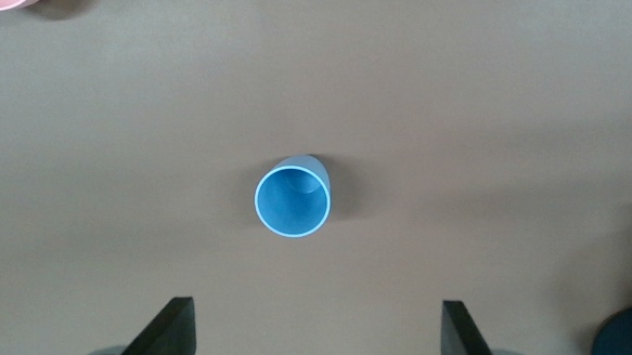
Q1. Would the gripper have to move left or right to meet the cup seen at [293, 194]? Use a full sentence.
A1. To reach the cup seen at [293, 194], the hand has to go left.

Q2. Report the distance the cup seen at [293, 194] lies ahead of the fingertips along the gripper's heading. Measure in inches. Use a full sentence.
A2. Along the gripper's pointing direction, the cup seen at [293, 194] lies ahead of the fingertips by 14.0 inches.

